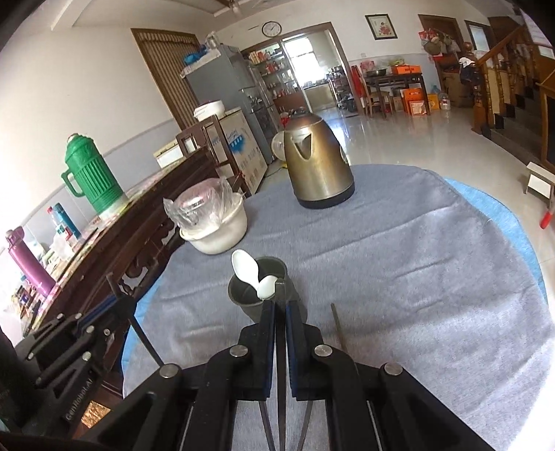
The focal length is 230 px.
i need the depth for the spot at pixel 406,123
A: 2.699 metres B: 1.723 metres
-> A
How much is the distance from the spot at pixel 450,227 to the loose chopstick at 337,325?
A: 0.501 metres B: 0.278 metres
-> B
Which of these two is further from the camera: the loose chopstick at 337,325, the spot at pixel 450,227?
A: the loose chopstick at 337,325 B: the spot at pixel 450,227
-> B
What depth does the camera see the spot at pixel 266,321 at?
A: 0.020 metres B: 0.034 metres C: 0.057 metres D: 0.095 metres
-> D
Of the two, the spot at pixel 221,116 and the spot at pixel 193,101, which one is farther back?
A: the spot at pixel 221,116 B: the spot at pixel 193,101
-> B
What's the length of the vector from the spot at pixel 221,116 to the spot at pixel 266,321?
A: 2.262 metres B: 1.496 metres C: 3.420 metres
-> A
